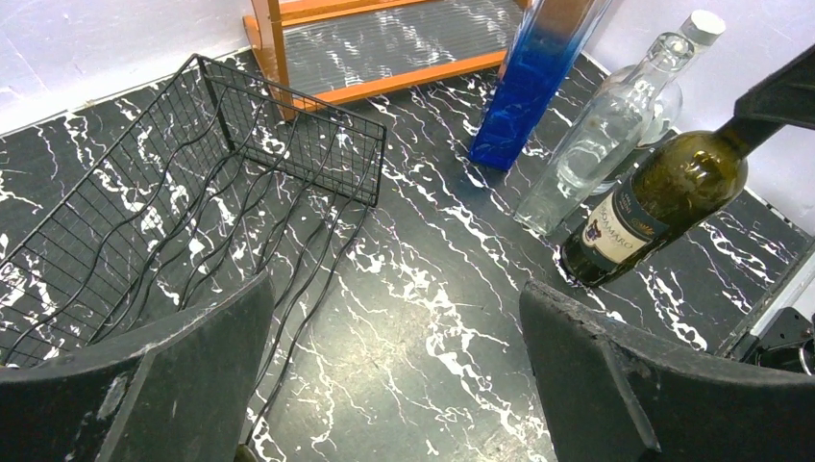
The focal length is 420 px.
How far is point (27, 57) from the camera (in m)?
0.471
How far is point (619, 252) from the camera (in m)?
0.426
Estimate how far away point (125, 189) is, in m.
0.478
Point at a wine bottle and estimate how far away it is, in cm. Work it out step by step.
Pixel: (688, 180)
Endpoints: (675, 137), (723, 206)
Apparent span = √((723 - 675)² + (206 - 137)²) = 84 px
Actual span ≈ 6.9 cm
Distance from the camera = focal length × actual span / apparent span = 420 × 6.9 / 84 = 34.5 cm
